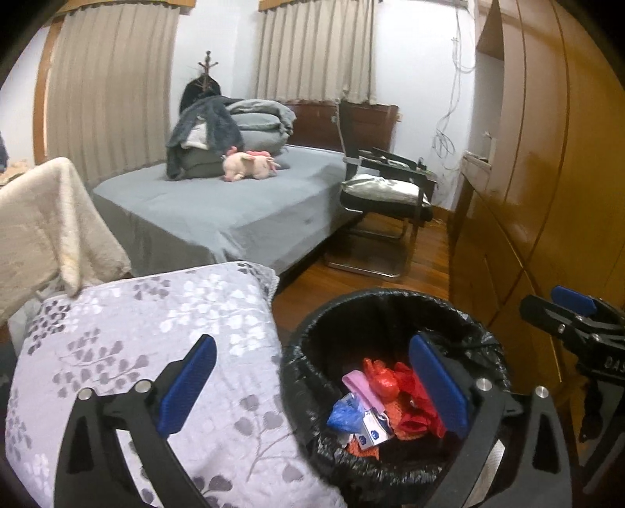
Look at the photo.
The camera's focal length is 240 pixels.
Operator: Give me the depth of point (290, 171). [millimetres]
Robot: 1364 millimeters
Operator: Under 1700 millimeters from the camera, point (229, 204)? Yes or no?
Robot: yes
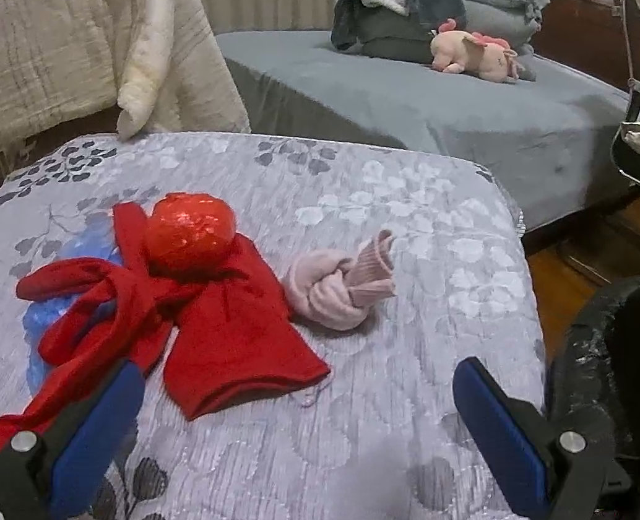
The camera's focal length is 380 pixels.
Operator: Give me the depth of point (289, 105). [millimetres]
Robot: 925 millimeters
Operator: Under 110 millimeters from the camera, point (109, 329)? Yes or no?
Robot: no
